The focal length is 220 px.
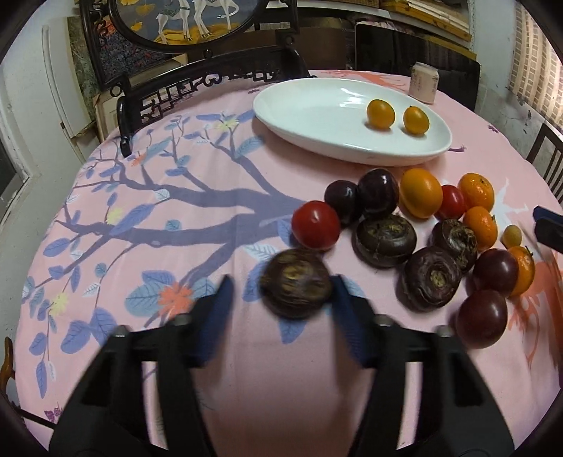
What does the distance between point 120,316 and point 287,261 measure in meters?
0.129

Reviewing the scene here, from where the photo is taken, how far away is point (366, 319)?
0.256ft

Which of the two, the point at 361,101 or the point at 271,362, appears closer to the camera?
the point at 271,362

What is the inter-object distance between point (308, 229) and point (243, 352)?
3.17 inches

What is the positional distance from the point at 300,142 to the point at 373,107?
126 mm

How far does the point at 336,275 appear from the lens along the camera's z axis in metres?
0.118

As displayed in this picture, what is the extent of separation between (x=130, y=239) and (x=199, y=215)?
72 mm

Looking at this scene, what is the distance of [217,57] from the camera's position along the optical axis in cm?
30.4

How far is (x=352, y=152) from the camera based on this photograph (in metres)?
0.159

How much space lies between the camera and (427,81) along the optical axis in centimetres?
30.5

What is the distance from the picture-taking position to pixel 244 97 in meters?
0.353

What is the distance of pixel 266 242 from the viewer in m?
0.148

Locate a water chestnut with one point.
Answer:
(296,283)

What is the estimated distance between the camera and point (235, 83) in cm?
42.3

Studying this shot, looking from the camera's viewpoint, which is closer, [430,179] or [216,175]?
[430,179]

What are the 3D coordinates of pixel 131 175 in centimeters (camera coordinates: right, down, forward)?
(-19.6, -6.2, 22.8)

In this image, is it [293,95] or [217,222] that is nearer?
[217,222]

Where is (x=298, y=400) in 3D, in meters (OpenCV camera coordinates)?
(0.009, 0.091, 0.083)
